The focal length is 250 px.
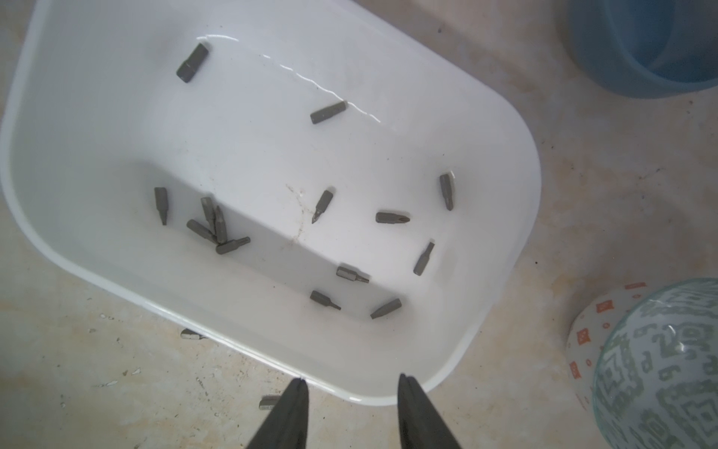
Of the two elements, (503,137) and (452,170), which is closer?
(503,137)

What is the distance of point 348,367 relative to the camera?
156 mm

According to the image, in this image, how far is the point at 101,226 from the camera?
5.93 inches

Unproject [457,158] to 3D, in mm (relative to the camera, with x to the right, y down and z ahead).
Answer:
(73, -50, 178)

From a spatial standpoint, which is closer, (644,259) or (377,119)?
(377,119)

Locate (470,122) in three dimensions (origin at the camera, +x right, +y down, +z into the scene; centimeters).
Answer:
(6.4, -5.7, 13.8)

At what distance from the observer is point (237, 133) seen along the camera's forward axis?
6.99 inches

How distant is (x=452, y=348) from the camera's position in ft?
0.45

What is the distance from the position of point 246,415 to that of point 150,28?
27.4 centimetres

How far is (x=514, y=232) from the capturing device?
131mm

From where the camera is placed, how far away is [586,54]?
0.16 m

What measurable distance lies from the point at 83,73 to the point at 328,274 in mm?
193

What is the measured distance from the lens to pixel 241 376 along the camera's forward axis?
0.668 ft

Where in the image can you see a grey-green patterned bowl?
(660,369)

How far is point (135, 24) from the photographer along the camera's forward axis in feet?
0.55

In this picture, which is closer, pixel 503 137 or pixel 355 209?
pixel 503 137

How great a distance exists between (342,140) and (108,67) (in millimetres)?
160

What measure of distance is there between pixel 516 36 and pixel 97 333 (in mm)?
374
